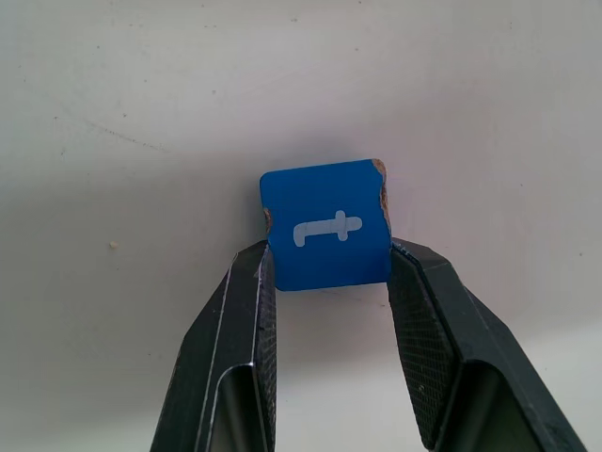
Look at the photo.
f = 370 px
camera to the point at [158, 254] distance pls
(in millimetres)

The point at [158, 254] sits about 107 mm away.

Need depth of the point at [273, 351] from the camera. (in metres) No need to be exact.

Estimated at 0.08 m.

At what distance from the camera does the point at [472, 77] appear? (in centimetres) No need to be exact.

Somewhere near 11 cm.

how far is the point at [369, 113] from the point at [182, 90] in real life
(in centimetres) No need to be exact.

Roughly 5 cm in a straight line.

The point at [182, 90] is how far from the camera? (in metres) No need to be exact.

About 0.10 m from the camera.

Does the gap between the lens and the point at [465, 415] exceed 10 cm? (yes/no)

No.

